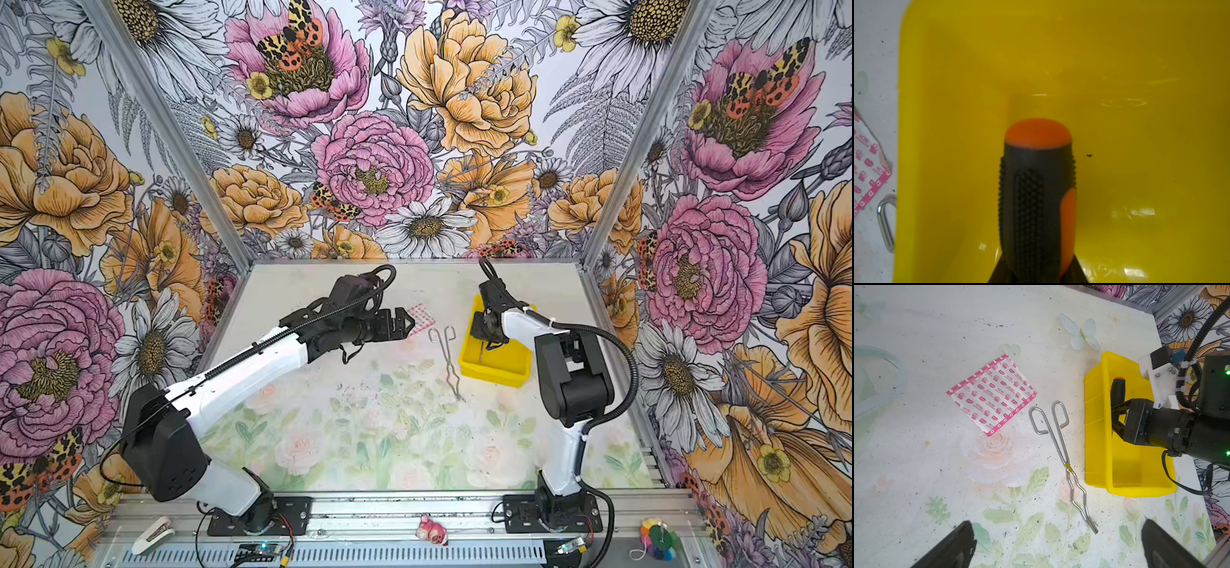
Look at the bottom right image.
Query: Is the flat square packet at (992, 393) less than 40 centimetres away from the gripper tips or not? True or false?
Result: True
